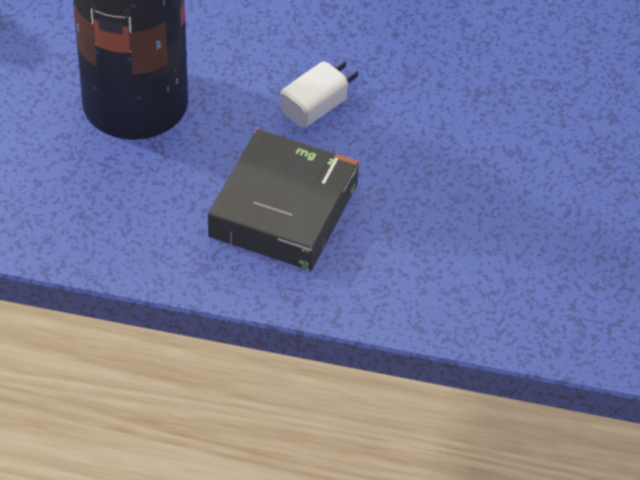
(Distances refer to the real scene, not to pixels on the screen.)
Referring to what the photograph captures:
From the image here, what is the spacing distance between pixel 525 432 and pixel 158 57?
0.939m

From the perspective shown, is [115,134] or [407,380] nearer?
[115,134]

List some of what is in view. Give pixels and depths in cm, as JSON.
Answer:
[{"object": "charger", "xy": [315, 93], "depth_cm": 165.6}]

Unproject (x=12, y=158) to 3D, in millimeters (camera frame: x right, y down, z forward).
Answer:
(-215, -57, 1645)

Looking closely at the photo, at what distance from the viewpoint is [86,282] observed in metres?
1.577

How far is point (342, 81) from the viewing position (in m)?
1.666

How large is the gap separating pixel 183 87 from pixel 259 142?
73 mm

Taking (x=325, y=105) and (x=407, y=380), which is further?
(x=407, y=380)

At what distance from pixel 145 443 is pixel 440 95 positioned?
32.44 inches

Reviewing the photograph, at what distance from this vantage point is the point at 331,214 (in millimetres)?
1588

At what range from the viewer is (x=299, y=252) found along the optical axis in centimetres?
157.5

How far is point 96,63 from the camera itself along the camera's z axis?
1.608 metres

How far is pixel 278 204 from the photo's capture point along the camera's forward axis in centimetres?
158.9

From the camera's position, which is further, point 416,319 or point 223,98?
point 223,98

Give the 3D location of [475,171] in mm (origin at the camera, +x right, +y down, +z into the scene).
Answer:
(109, -48, 1645)

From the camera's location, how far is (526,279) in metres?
1.585

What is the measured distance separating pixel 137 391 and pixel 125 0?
951 mm

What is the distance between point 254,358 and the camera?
247.6 cm
